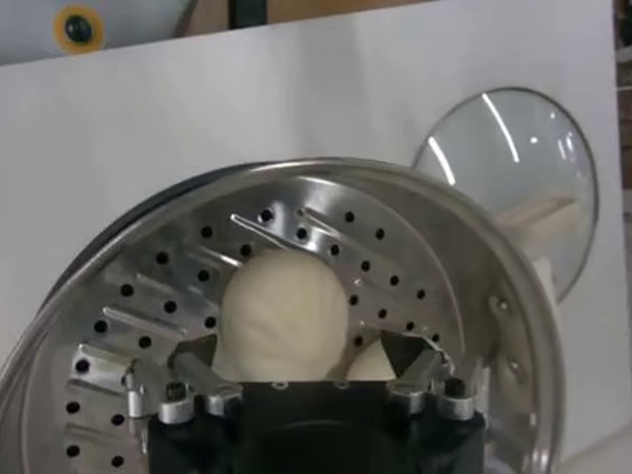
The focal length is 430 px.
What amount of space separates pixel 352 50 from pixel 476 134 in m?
0.173

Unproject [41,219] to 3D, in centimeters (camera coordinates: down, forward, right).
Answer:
(-1.4, 32.6, -22.3)

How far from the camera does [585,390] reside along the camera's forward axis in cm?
60.2

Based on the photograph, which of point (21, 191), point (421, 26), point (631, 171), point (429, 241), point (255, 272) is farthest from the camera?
point (631, 171)

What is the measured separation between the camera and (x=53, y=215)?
1.080ft

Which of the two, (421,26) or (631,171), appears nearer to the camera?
(421,26)

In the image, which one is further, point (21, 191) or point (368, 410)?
point (21, 191)

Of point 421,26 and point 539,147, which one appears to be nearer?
point 421,26

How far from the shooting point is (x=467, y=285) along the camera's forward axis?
295 millimetres

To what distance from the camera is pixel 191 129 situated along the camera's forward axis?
1.214 ft

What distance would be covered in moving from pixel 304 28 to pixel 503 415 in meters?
0.363

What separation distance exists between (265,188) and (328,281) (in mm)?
65

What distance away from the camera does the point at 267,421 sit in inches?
5.61

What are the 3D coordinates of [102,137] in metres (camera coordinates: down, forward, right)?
(-0.083, 0.341, -0.178)

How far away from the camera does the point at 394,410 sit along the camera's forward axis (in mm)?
153

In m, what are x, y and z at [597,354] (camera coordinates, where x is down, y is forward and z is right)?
(0.161, 0.605, 0.384)

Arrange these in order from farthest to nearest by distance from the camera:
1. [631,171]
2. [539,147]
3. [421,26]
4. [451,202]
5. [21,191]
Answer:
[631,171] > [539,147] > [421,26] > [21,191] > [451,202]

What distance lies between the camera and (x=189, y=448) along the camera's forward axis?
12.9 centimetres

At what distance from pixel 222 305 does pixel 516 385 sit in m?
0.188

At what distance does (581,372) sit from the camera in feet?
1.951

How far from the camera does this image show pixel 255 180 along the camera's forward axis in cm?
18.7

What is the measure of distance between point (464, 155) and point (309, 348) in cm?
33.5

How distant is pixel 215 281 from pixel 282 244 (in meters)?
0.045
